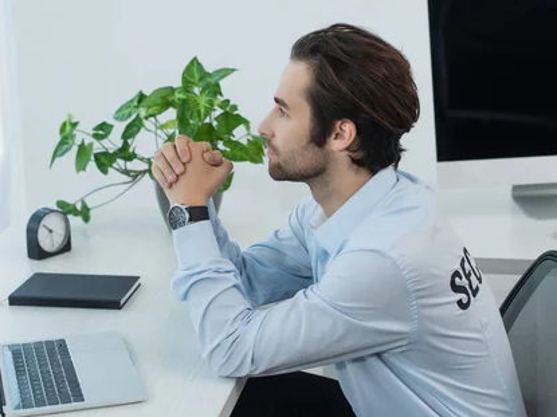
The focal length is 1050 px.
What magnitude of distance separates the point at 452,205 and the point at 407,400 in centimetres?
111

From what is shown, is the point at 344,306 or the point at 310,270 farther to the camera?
the point at 310,270

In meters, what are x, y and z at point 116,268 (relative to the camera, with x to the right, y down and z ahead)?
(-0.32, 0.12, 2.07)

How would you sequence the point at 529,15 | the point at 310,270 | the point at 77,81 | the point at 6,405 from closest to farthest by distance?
the point at 6,405 < the point at 310,270 < the point at 529,15 < the point at 77,81

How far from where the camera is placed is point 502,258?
6.96 ft

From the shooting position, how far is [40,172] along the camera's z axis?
3.11m

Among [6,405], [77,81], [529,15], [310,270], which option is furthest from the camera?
[77,81]

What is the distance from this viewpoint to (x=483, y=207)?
255cm

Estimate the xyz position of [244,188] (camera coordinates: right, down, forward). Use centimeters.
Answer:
(-10, -6, 297)

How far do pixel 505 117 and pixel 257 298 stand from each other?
0.81 metres

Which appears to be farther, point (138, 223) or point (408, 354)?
point (138, 223)

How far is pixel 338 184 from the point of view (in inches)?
67.2

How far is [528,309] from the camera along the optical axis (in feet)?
5.58

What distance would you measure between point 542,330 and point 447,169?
2.62ft

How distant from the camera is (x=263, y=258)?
1.93 meters

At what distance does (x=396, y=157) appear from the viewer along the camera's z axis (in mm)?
1703

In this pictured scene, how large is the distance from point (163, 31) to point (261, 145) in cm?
84

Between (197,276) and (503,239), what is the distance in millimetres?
913

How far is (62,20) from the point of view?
296 centimetres

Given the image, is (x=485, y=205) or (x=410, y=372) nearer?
(x=410, y=372)

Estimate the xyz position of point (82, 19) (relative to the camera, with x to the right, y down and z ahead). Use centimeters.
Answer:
(-55, -53, 294)

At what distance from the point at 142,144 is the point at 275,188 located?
40cm

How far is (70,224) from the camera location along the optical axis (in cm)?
235
